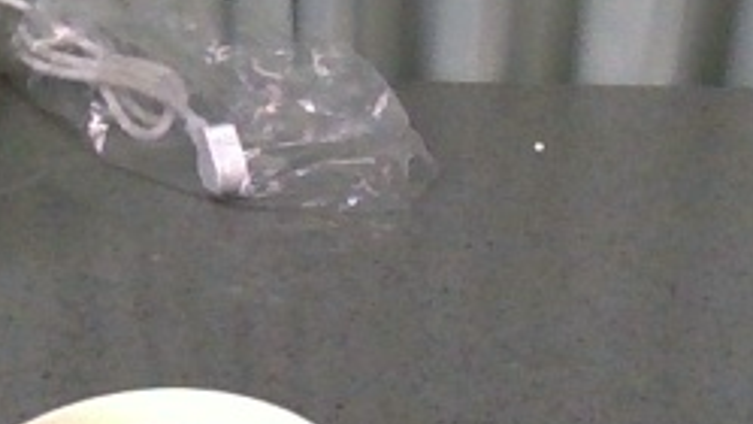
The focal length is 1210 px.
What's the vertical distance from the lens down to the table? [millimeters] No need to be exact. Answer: 261
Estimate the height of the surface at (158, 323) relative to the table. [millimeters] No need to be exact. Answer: 0
